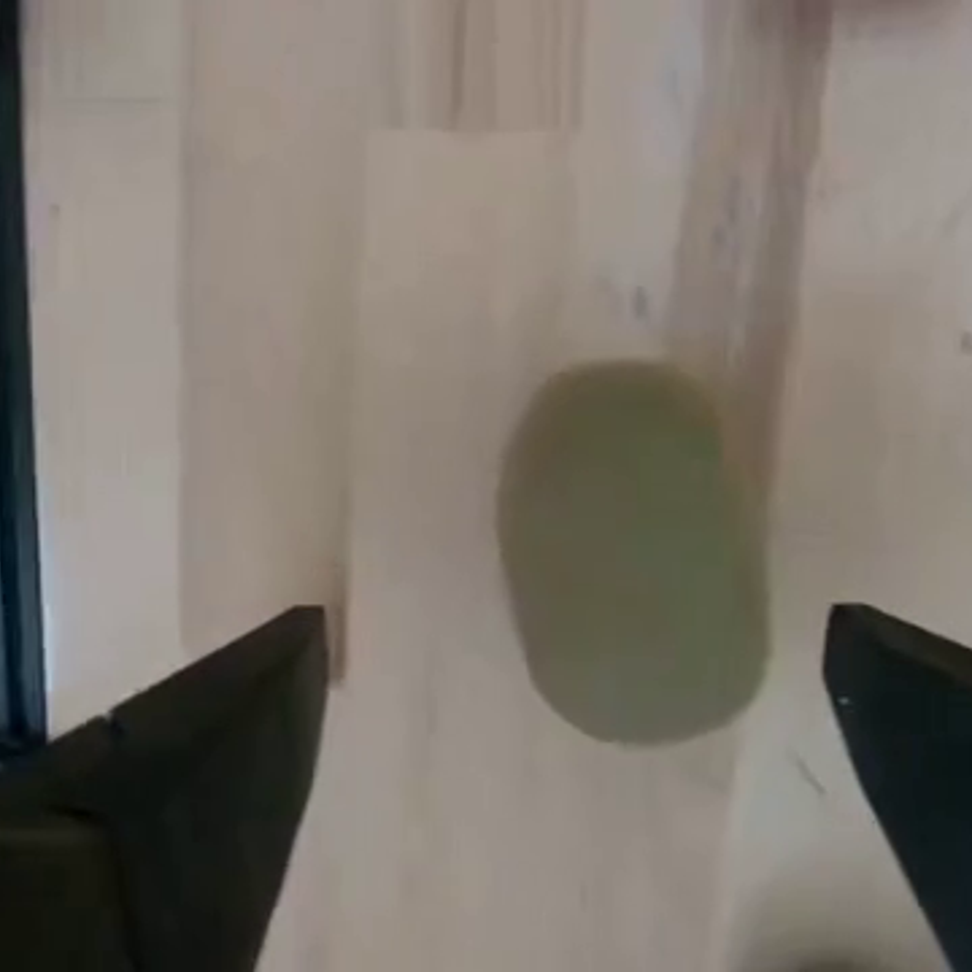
[INFO] fingertip-to-olive-brown oval fruit seen at [633, 557] lateral offset (cm): 2.1 right
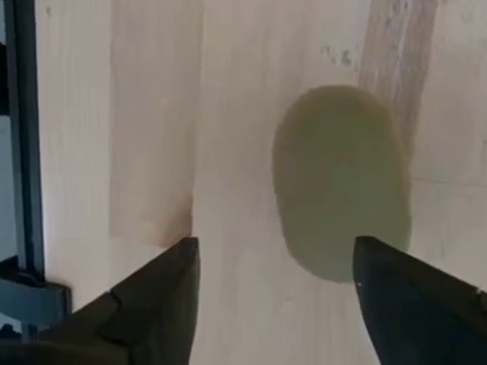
[INFO] fingertip-to-olive-brown oval fruit seen at [341, 185] lateral offset (cm): 2.6 right
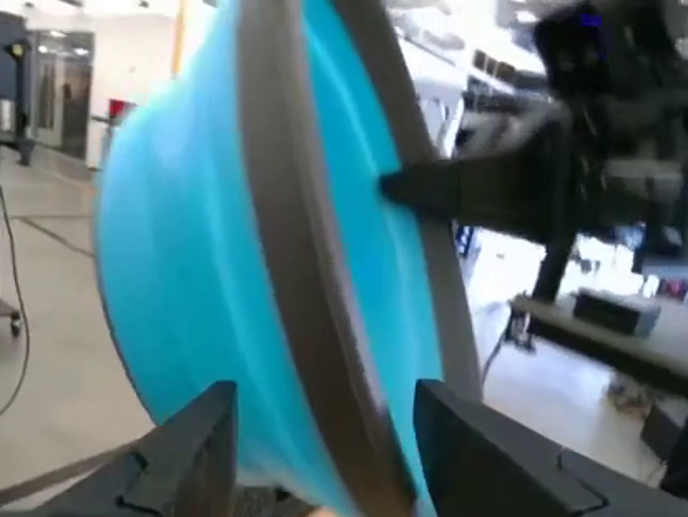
[INFO] fingertip-to-blue bowl seen at [270, 268] lateral offset (cm): 1.1 left
